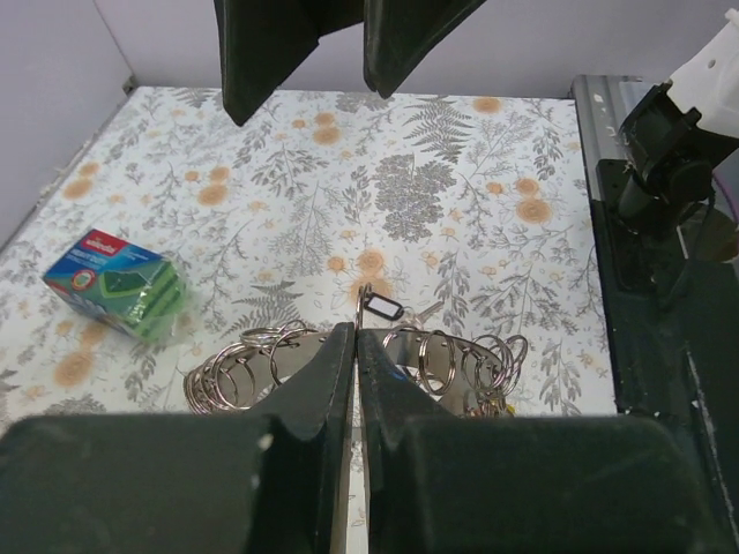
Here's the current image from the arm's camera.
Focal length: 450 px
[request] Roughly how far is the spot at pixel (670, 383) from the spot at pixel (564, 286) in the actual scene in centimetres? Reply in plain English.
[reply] The distance is about 12.7 centimeters.
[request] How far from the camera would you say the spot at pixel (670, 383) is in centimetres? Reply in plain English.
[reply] Somewhere near 40.1 centimeters.
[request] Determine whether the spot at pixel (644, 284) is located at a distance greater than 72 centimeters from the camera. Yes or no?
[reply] No.
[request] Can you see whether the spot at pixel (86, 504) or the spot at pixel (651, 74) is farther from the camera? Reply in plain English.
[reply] The spot at pixel (651, 74), it's more distant.
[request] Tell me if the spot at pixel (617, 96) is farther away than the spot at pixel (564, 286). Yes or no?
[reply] Yes.
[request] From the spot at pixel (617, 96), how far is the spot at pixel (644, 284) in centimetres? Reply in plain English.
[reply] About 34.1 centimeters apart.
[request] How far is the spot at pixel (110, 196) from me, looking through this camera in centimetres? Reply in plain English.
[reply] It's roughly 61.1 centimeters from the lens.
